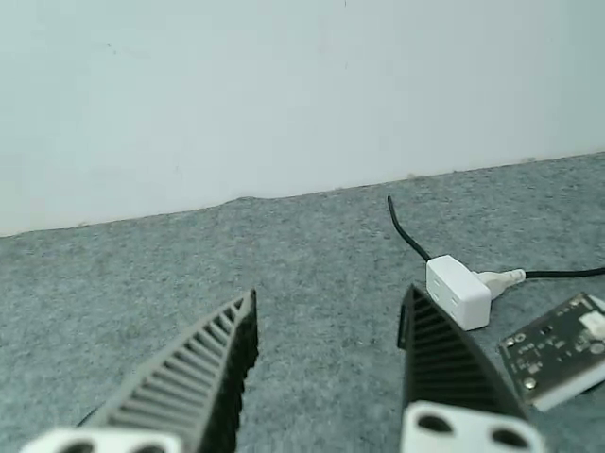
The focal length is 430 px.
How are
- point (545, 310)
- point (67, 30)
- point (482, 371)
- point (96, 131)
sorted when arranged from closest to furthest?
1. point (482, 371)
2. point (545, 310)
3. point (67, 30)
4. point (96, 131)

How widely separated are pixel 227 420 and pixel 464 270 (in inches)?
8.85

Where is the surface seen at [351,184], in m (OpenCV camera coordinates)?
(0.054, -0.045, 0.456)

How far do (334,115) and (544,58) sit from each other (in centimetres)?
19.7

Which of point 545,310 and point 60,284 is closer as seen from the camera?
point 545,310

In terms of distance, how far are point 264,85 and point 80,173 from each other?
21.6cm

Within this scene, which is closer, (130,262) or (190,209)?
(130,262)

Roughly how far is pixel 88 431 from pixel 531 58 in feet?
1.45

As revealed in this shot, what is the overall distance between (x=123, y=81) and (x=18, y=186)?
174 millimetres

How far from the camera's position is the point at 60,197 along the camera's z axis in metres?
0.47

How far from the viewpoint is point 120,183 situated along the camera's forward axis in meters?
0.46

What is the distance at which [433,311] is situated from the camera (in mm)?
112

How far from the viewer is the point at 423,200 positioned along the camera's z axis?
1.373ft

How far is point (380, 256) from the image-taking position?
1.154 ft

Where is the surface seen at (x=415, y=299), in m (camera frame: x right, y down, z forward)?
(0.032, 0.020, 0.119)

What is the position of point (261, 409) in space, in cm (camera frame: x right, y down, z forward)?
(-2.2, 10.5, 24.6)

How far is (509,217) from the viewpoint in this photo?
14.68 inches

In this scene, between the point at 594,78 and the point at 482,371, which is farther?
the point at 594,78

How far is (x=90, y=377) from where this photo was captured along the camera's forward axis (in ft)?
0.94

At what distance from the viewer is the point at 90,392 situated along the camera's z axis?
0.28 metres

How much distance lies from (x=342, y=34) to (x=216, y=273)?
23.9 centimetres

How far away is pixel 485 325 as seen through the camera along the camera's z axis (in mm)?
267

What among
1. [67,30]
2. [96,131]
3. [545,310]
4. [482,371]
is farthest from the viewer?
[96,131]
